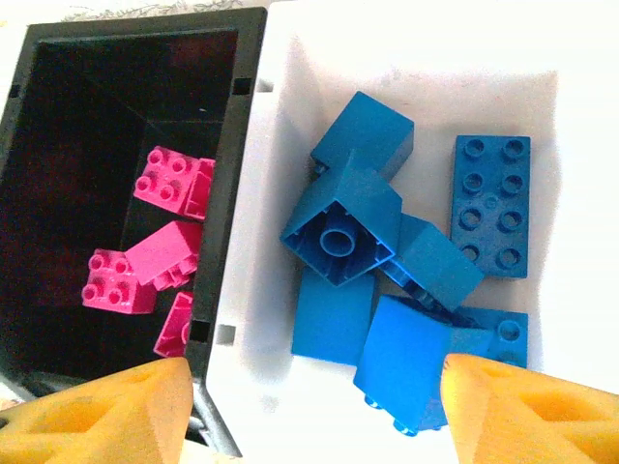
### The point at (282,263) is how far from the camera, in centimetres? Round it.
15 centimetres

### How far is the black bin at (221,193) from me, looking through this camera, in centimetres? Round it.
13 centimetres

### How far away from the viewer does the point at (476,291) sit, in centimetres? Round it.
18 centimetres

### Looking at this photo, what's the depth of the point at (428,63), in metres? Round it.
0.15 metres

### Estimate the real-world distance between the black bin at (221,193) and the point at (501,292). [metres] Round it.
0.13 metres

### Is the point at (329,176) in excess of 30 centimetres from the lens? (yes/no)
no

